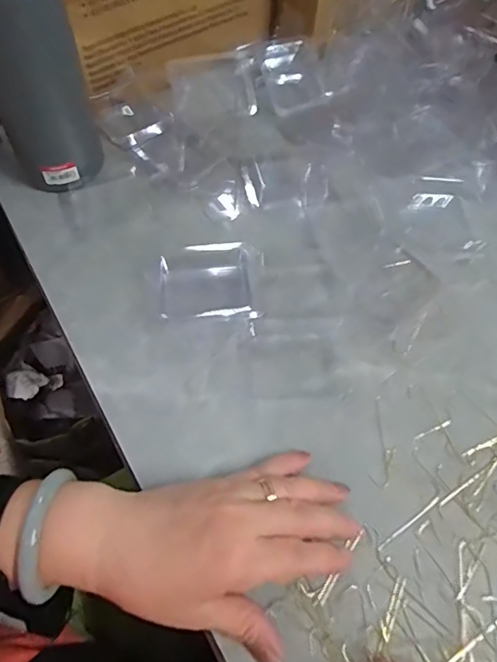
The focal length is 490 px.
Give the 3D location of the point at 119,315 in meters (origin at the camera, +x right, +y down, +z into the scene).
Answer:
(-0.109, -0.018, 0.423)

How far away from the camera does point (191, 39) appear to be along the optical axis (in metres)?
0.51

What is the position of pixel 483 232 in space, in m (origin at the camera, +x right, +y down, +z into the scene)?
(0.224, -0.098, 0.471)

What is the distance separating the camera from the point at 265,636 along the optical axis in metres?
0.33

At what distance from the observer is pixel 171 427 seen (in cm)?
38.9

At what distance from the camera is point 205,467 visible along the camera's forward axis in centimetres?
37.9

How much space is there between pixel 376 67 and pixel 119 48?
0.30 m

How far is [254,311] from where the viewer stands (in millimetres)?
423

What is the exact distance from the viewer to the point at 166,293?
0.43 meters

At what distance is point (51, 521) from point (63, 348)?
47.4 centimetres

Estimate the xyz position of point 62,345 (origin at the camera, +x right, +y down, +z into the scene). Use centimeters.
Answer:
(-27.9, 1.2, 75.2)

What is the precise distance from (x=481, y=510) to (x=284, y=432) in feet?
0.45

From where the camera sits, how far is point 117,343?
41.5 centimetres

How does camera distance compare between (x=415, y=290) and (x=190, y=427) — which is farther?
(x=415, y=290)

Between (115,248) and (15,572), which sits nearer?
(15,572)

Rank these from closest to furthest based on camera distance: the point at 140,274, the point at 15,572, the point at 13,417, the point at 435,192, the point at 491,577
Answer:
1. the point at 15,572
2. the point at 491,577
3. the point at 140,274
4. the point at 435,192
5. the point at 13,417

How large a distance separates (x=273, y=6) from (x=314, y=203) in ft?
0.94

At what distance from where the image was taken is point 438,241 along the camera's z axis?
0.47 m

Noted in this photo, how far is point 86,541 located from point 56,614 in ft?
0.30

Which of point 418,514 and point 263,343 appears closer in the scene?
point 418,514

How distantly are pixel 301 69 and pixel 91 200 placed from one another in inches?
11.90

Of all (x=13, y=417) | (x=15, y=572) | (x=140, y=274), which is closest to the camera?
(x=15, y=572)

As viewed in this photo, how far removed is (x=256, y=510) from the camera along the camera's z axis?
32.5 cm
